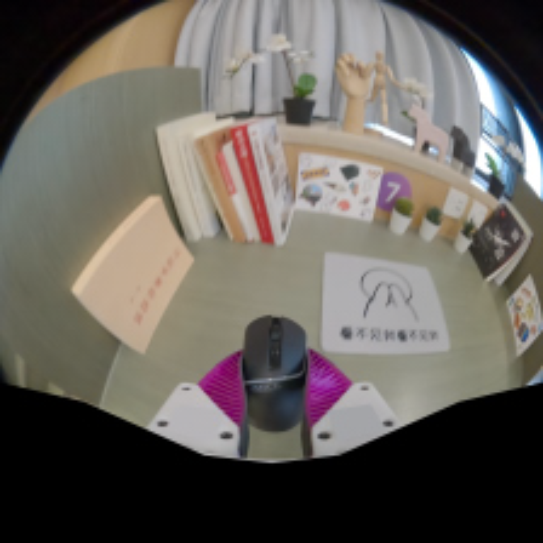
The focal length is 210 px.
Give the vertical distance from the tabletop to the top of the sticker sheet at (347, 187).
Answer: Approx. 13.4 cm.
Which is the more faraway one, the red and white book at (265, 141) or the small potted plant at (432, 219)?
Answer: The small potted plant.
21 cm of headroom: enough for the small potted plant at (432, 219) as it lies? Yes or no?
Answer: Yes.
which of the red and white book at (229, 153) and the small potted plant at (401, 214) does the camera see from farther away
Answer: The small potted plant.
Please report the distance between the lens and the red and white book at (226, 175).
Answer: Approx. 33.5 cm.
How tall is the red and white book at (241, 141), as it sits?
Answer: Approx. 22.7 cm.
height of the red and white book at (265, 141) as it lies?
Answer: Approx. 22.8 cm.
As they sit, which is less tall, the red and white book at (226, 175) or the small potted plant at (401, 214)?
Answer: The small potted plant.
